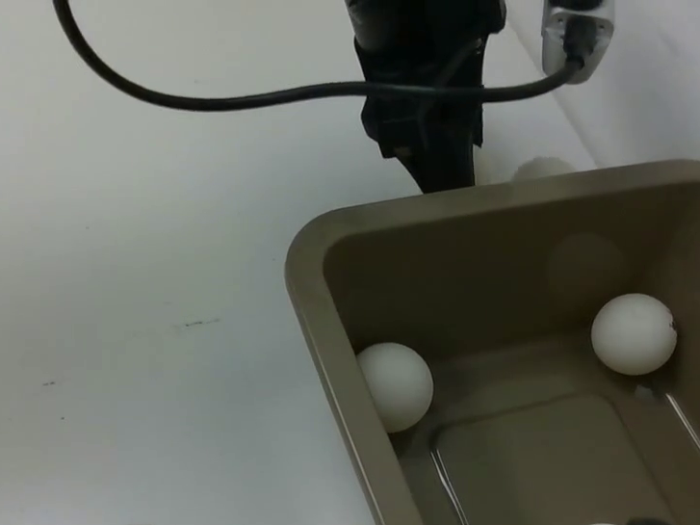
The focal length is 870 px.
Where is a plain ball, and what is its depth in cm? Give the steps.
Position in the image: (398, 374)
Edge pixels: (385, 343), (416, 423)
Apparent size = √((416 − 385)² + (423 − 343)²) = 86 px
Real size ≈ 3.8 cm
Distance = focal length × real size / apparent size = 870 × 3.8 / 86 = 38.4 cm
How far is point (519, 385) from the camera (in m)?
0.44
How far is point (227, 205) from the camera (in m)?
0.46
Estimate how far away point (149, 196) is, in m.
0.45
